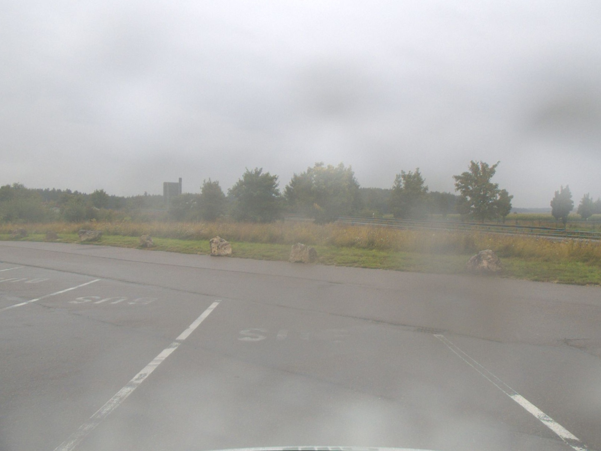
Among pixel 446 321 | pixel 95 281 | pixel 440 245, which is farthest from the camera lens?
pixel 440 245

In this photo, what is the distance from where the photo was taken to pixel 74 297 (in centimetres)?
1235

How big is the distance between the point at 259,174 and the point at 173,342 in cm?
7024

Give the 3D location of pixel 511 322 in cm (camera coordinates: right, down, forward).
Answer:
(327, 143, 942)

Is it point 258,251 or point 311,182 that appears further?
point 311,182

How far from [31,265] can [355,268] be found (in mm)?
10484

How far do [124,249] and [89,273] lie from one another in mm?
9870

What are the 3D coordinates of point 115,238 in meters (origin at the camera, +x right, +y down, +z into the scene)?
(-9.58, 0.67, 31.32)

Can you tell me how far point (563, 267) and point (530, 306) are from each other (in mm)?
5392

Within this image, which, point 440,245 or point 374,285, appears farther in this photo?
point 440,245

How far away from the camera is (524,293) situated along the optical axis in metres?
12.2

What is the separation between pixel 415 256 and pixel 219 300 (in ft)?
27.8

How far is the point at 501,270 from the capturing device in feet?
50.9

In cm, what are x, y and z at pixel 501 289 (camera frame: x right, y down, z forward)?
(425, 129, 1282)

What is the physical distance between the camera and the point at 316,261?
19.9 m

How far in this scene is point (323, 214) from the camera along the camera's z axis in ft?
184

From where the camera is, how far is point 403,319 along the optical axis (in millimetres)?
9815

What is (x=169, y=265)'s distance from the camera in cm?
1939

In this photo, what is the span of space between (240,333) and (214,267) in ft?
35.3

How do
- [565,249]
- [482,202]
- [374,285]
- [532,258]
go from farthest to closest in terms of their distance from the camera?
[482,202] → [565,249] → [532,258] → [374,285]

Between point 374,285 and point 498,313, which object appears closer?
point 498,313

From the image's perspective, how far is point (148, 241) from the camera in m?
27.0

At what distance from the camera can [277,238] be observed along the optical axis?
25150 millimetres
